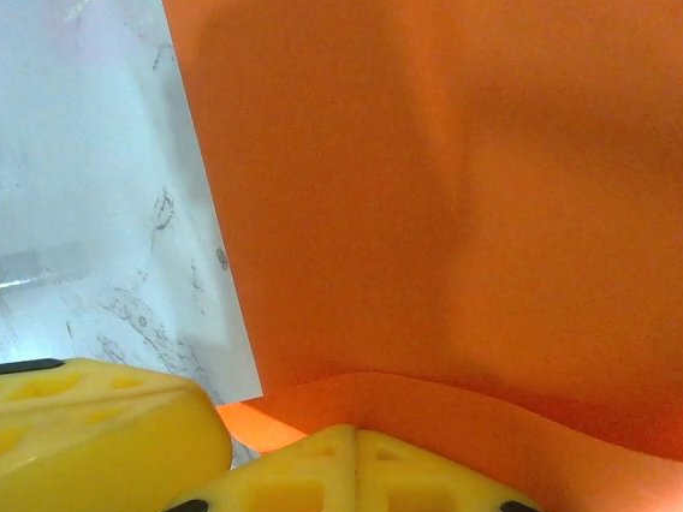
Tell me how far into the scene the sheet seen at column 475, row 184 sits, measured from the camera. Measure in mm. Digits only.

64

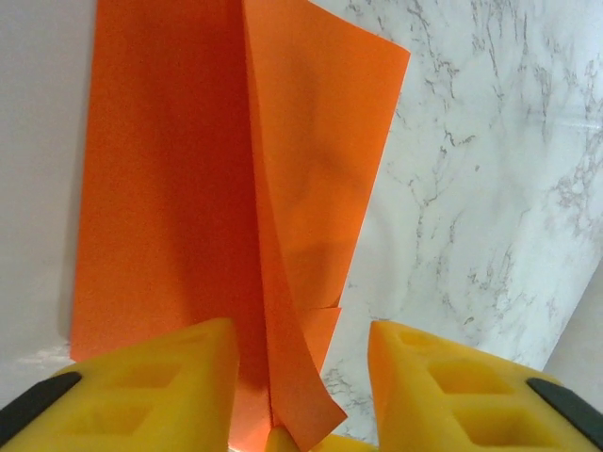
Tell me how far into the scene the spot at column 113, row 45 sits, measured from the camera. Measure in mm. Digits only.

75

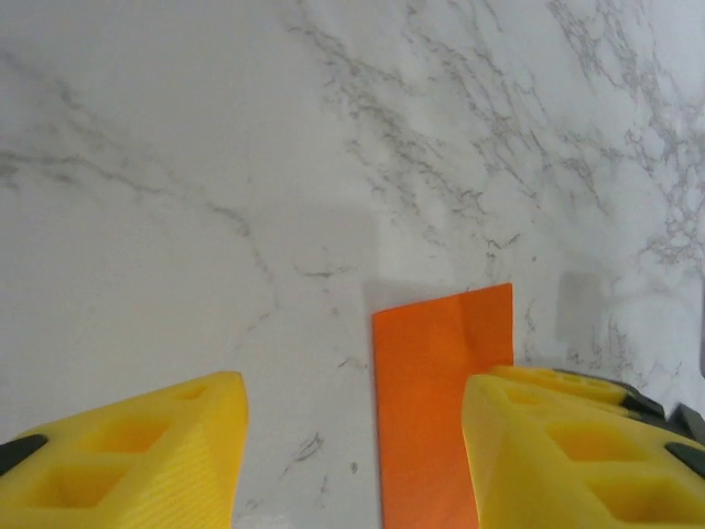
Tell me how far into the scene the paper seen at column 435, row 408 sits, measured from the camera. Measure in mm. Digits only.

214

